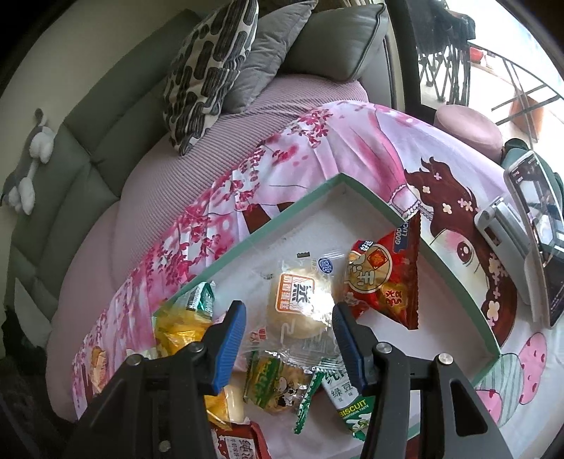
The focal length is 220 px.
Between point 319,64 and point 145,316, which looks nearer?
point 145,316

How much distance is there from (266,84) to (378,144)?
354 millimetres

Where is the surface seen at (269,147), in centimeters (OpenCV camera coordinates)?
(-2.7, -16.3, 32.3)

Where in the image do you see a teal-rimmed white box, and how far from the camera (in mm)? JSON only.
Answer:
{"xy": [450, 321], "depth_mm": 134}

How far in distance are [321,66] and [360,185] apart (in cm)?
41.3

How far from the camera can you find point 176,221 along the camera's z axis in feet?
1.127

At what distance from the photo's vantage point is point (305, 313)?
0.140 meters

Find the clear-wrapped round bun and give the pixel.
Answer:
(300, 307)

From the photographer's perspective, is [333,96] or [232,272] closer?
[232,272]

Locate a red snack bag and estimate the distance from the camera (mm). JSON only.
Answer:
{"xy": [388, 279], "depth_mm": 124}

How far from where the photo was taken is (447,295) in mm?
141

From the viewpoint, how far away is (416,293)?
11.1cm

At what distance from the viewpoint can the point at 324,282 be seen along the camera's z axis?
155 millimetres

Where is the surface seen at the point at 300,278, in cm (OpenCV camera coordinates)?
(1.0, 2.1, 15.4)

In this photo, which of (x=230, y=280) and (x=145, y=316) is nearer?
(x=230, y=280)

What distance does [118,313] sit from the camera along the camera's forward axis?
31.2 cm

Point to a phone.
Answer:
[539, 226]

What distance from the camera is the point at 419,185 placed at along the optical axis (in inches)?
7.79

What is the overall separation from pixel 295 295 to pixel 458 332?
0.142 meters

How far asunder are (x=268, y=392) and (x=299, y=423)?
0.036 metres

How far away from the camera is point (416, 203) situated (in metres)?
0.191
